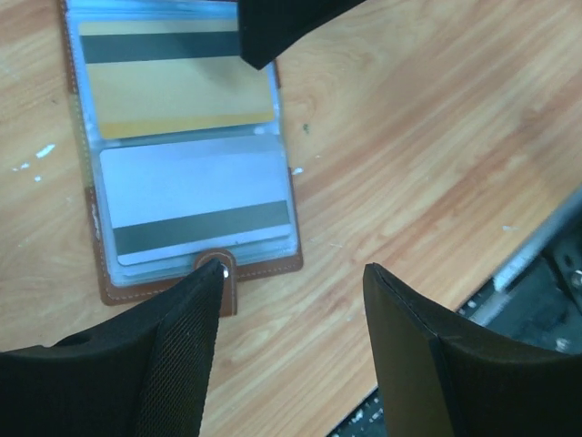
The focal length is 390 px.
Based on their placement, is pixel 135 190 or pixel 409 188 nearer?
pixel 135 190

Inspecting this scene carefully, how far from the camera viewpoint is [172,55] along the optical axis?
7.52 inches

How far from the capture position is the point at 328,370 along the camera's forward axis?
0.23 meters

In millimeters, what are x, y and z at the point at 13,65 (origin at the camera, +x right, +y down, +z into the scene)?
(-126, -70, 179)

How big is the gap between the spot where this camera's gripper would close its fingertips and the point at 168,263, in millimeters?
71

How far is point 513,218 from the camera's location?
0.28m

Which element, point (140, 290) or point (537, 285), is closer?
point (140, 290)

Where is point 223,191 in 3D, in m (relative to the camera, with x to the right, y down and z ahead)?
(-0.034, -0.013, 0.197)

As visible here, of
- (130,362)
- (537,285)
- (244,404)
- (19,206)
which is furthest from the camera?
(537,285)

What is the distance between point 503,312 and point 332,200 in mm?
157

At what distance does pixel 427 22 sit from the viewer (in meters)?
0.26

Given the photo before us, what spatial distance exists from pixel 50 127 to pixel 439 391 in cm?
19.4

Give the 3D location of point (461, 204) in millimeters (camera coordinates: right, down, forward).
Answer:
(117, -10, 267)

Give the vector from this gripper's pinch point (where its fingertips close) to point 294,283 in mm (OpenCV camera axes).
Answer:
(1, 17, 74)

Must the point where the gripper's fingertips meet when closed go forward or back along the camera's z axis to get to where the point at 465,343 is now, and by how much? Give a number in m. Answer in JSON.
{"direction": "back", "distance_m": 0.074}

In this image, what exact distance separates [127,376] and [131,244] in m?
0.13

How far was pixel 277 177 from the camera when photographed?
0.678 feet

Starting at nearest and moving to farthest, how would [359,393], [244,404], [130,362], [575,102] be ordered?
1. [130,362]
2. [244,404]
3. [359,393]
4. [575,102]

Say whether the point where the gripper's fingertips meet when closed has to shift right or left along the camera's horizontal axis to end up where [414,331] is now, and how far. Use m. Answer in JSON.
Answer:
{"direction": "right", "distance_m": 0.026}

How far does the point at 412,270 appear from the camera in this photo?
0.825 feet

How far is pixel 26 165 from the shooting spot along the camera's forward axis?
179mm

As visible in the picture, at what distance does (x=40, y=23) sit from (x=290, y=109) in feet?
0.42

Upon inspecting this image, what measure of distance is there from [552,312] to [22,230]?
347 mm

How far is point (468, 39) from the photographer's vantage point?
0.27 metres

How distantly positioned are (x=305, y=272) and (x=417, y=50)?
164 millimetres

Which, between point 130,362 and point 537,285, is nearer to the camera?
point 130,362

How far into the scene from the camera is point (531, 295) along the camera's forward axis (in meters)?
0.29
